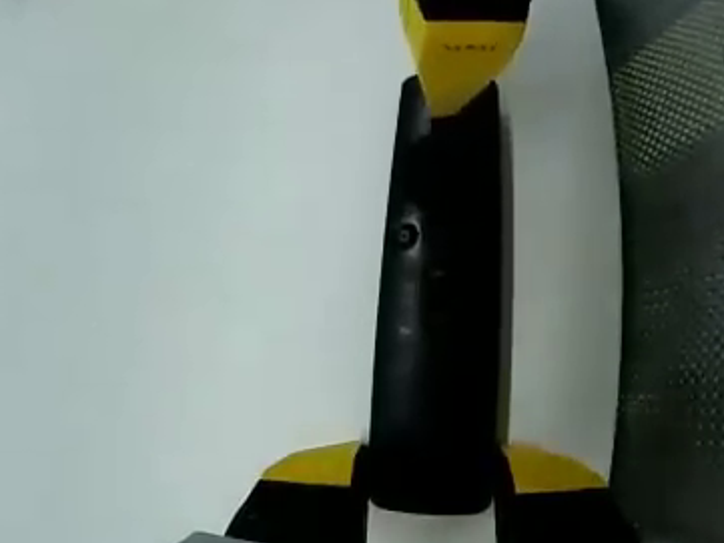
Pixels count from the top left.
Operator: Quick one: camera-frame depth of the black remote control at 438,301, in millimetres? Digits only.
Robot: 123
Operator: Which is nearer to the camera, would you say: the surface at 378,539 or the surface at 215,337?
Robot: surface at 378,539
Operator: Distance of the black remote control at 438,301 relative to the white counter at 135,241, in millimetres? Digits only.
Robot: 133
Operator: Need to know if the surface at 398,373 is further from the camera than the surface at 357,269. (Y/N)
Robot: N
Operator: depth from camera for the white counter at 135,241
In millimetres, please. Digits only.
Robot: 169
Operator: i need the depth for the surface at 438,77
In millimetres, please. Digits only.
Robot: 105
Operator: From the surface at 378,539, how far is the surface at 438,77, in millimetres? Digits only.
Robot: 147
